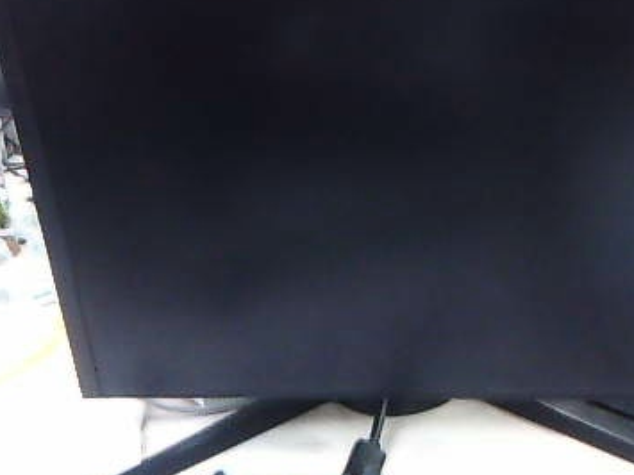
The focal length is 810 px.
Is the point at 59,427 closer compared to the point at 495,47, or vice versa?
the point at 495,47

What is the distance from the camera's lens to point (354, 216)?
17.26 inches

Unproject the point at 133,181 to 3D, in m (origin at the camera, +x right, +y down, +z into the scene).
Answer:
(-0.104, -0.032, 0.469)

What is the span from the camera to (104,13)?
43.6cm

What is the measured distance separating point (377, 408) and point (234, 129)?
8.61 inches

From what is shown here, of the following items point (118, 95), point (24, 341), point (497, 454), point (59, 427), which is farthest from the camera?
point (24, 341)

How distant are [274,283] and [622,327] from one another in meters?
0.191

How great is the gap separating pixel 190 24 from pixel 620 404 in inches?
13.58

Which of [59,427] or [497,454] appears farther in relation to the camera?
[59,427]

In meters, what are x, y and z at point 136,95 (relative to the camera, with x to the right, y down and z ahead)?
(-0.098, -0.078, 0.448)

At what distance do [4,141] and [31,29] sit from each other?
0.791 m

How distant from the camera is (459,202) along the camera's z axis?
0.418m

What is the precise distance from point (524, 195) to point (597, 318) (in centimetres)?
7.7

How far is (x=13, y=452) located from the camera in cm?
58.3

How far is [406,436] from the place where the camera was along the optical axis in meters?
0.523

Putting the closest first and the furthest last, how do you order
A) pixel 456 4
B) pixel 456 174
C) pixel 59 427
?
pixel 456 4 → pixel 456 174 → pixel 59 427

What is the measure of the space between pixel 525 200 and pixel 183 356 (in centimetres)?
23.0

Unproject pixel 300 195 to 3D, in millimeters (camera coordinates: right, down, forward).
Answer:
(-9, -23, 443)

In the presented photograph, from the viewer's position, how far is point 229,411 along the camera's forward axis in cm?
58.5

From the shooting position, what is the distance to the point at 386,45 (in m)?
0.398

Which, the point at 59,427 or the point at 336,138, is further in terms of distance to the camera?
the point at 59,427

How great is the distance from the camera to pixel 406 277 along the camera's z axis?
1.454 ft

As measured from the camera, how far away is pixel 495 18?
37.8cm
